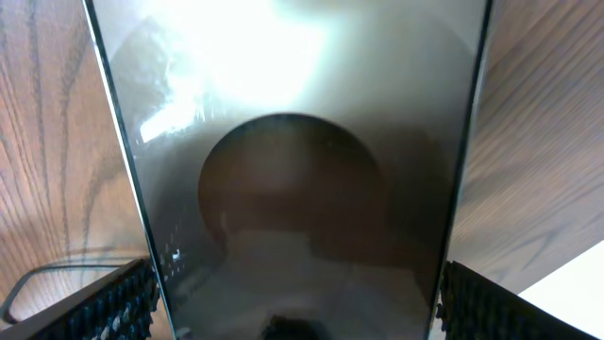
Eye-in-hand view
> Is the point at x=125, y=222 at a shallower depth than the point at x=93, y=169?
no
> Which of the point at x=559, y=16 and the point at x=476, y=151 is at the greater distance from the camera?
The point at x=476, y=151.
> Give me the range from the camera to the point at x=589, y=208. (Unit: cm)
Roughly 34.4 cm from the viewpoint.
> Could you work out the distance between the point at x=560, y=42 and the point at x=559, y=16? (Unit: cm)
About 1.9 cm.
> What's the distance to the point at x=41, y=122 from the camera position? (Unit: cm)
Around 19.5 cm.
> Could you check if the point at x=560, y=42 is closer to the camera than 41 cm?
yes
